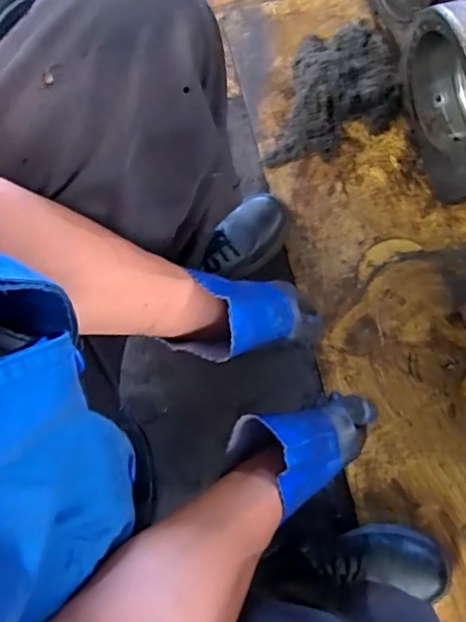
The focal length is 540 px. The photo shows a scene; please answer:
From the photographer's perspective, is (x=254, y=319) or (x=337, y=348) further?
(x=337, y=348)

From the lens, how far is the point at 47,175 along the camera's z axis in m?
0.403

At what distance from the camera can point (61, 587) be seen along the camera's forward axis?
0.348 meters

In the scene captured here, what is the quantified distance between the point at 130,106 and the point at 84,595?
1.059 feet

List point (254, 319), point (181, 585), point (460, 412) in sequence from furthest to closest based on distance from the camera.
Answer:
point (460, 412) > point (254, 319) > point (181, 585)

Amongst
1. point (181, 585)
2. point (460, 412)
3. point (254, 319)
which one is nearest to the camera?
point (181, 585)

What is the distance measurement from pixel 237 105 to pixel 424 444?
0.625m

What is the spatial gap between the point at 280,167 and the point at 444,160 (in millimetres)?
259

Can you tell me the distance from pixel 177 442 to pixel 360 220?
436 millimetres

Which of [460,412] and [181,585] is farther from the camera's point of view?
[460,412]

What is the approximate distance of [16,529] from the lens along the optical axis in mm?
263

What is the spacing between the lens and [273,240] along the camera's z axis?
804 millimetres

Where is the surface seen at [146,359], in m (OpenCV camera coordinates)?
(-0.119, 0.065, 0.828)

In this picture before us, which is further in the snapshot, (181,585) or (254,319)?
(254,319)

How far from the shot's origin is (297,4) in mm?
946

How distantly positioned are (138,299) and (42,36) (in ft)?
0.653

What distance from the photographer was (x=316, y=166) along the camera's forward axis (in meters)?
0.862

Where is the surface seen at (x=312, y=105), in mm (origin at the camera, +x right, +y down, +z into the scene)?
(136, -338, 841)

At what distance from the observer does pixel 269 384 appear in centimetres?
81.0

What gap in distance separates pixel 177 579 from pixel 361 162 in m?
0.693

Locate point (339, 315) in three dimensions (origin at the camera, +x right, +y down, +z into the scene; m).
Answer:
(0.170, 0.001, 0.809)

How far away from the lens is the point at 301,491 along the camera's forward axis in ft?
1.606

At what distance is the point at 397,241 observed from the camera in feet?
2.707
